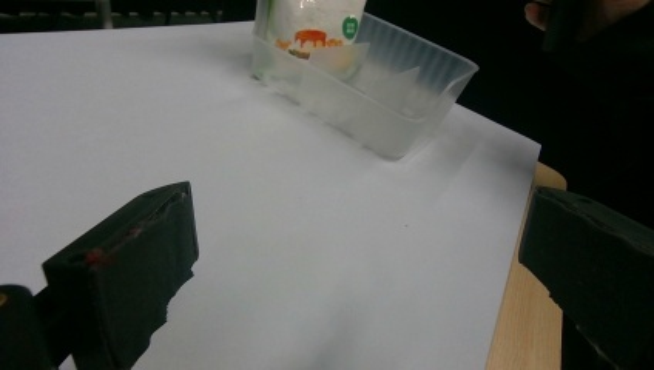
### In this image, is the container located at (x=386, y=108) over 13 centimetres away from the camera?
yes

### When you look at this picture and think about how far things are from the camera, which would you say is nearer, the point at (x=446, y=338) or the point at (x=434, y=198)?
the point at (x=446, y=338)

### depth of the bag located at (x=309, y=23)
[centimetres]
roughly 38.4 centimetres

